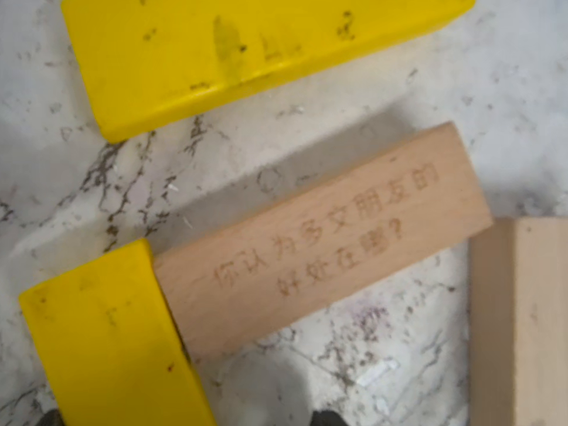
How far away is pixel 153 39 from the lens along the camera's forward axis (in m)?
0.082

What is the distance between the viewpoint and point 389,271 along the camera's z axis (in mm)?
97

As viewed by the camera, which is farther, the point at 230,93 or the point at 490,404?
the point at 490,404

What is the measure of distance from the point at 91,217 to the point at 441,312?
0.095m

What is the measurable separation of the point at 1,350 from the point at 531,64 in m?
0.157

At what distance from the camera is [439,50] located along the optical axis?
4.58 inches

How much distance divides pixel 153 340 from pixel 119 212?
3.4 cm

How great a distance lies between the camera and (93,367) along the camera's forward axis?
0.075 meters

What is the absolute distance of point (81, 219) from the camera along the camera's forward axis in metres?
0.092

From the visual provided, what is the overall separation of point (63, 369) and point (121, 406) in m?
0.014

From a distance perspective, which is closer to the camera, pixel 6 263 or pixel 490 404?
pixel 6 263

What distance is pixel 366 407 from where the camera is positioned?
0.376 ft

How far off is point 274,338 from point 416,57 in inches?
3.11

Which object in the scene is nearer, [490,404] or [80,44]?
[80,44]

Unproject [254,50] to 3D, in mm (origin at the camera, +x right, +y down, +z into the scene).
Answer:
(-7, -34, 89)

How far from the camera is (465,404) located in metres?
0.122

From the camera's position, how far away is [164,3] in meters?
0.083

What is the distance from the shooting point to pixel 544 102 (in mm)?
125

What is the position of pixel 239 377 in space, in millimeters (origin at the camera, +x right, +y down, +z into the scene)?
(-13, 41, 105)

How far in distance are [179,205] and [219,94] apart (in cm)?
2.9

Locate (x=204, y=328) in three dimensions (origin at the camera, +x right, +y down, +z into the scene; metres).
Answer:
(-0.018, 0.024, 0.085)
